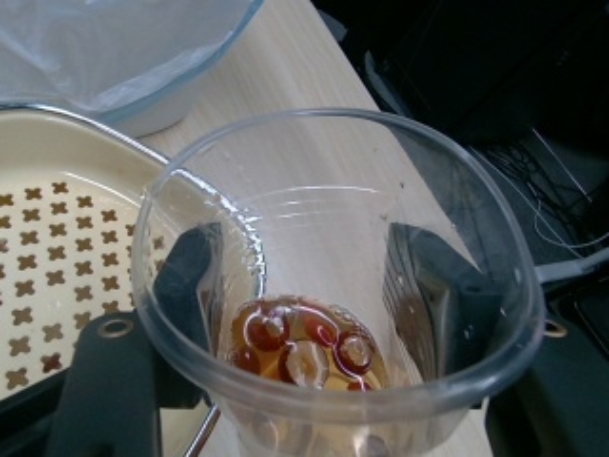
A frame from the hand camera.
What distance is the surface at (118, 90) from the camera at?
9.7 in.
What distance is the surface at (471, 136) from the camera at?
72.4 in.
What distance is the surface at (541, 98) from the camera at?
70.2 in.
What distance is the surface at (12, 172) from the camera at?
6.6 in.
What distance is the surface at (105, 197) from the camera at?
7.3 in.
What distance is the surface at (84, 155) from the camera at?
7.0 in.
